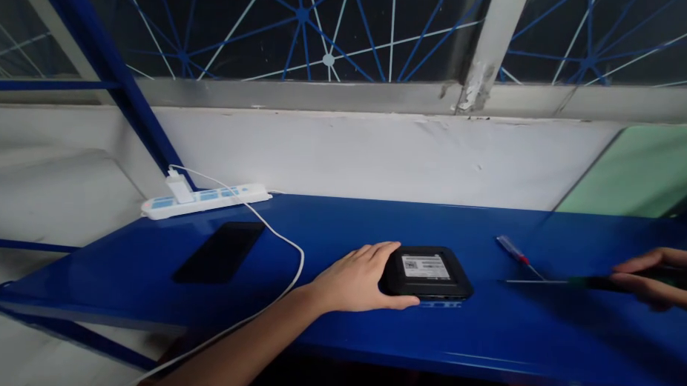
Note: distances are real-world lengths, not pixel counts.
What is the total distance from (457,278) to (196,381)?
0.963 feet

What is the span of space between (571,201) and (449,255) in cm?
39.2

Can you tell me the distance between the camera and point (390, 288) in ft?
0.898

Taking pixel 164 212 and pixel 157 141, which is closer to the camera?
pixel 164 212

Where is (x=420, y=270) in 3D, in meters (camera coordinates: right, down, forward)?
(0.105, 0.142, 0.298)

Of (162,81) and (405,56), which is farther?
(162,81)

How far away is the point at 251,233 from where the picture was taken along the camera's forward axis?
427mm

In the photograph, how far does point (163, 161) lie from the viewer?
1.872 ft

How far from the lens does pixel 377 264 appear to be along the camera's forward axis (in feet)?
0.953

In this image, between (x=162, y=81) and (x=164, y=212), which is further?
(x=162, y=81)

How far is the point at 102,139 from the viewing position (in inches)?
24.43

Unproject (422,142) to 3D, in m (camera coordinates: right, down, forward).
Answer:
(0.156, -0.127, 0.465)

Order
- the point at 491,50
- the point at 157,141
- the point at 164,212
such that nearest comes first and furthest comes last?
1. the point at 491,50
2. the point at 164,212
3. the point at 157,141

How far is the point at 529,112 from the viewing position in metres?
0.487

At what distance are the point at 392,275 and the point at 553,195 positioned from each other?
0.468m

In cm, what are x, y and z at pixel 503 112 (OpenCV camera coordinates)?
(32.8, -21.4, 48.4)

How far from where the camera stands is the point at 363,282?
0.878 feet

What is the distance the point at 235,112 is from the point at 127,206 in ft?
1.546

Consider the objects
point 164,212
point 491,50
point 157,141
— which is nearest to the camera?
point 491,50

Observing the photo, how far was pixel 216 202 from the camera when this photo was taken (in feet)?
1.706

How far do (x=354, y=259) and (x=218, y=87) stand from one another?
56.2cm

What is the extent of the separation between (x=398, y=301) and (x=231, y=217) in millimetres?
456

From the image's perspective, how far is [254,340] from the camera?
0.206 m
